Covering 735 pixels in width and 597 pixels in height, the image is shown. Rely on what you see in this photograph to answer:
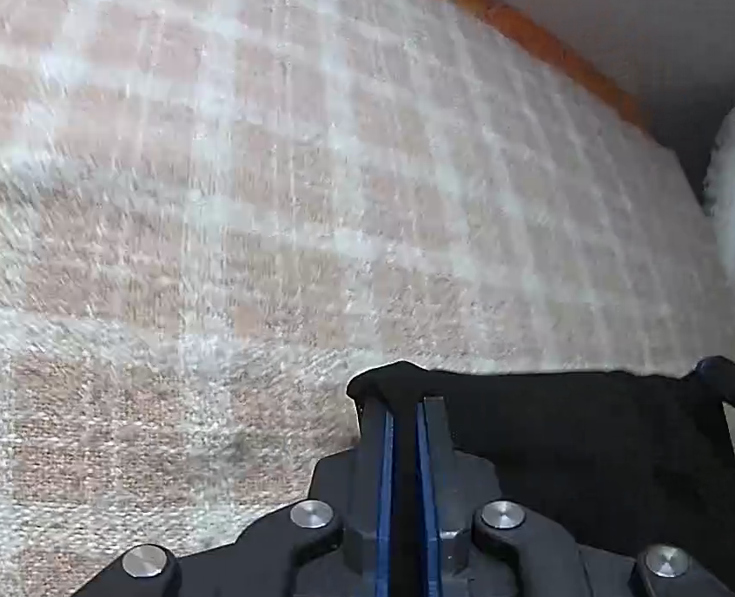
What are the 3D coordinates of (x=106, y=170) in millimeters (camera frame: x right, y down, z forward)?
(-96, -45, 175)

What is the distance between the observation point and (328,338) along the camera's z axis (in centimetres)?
20.3

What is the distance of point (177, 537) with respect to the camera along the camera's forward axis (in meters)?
0.148

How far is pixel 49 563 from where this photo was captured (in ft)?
0.405

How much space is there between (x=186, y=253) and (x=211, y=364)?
0.133 feet

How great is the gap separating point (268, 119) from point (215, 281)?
8.2cm

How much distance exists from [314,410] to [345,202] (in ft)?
0.302

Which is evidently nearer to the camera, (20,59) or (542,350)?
(20,59)

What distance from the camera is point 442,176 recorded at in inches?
10.73

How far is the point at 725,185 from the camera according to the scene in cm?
45.8

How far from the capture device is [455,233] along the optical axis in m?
0.262

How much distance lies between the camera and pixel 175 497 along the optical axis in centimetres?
15.3

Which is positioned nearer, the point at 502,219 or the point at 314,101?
the point at 314,101

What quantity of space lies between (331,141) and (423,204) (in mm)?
55

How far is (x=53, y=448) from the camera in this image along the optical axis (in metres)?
0.137

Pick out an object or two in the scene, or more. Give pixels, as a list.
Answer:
- black garment [596, 439]

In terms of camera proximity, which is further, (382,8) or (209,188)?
(382,8)

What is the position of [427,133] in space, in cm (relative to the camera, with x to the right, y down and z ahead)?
(3.2, -8.9, 27.8)
